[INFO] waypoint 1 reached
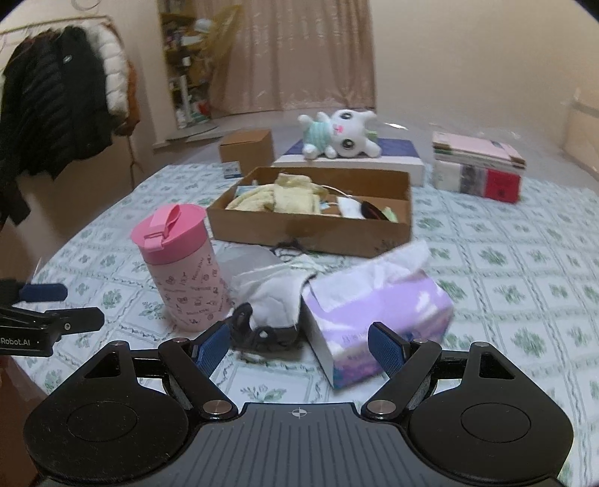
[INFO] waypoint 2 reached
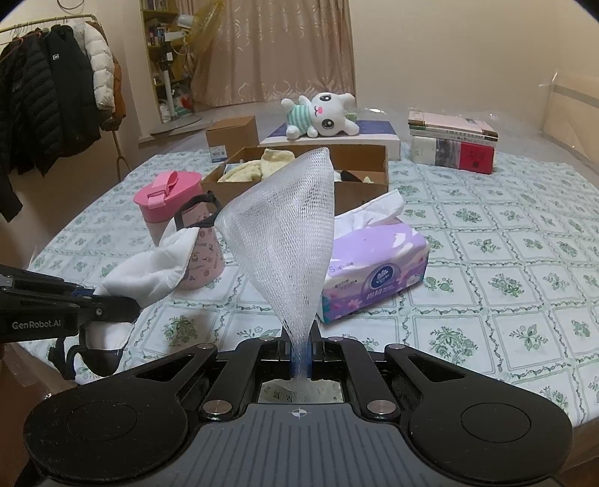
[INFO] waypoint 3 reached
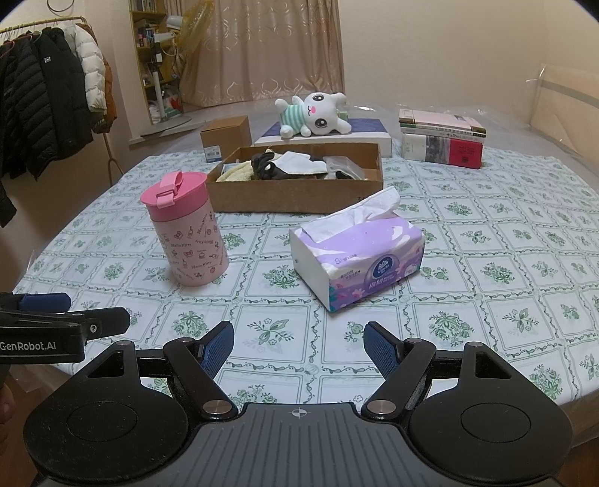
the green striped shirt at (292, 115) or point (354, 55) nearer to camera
green striped shirt at (292, 115)
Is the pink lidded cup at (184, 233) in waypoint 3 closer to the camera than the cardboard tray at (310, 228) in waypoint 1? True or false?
True
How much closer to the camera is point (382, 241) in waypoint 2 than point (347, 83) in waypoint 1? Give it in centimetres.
149.6
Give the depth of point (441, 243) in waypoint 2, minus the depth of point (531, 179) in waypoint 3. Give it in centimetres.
-17.4
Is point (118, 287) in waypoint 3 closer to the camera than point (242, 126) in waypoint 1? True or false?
True
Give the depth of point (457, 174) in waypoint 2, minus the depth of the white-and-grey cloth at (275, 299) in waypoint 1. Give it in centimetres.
28.9
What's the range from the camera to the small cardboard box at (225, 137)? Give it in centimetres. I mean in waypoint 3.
73.2
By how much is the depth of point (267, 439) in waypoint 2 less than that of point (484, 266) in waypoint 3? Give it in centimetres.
28.3
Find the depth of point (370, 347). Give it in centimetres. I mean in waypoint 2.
25.6
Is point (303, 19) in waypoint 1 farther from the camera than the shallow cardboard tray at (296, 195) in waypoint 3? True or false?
True
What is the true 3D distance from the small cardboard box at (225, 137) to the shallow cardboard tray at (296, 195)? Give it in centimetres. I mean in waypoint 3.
41.9
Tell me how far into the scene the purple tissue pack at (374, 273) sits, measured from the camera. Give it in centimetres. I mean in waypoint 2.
26.7
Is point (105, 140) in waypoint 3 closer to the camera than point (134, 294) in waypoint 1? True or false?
False
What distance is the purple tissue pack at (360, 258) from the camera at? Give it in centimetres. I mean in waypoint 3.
27.8
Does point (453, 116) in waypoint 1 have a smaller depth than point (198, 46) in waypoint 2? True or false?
True
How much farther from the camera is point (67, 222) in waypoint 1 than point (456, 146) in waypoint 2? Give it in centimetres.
52.9
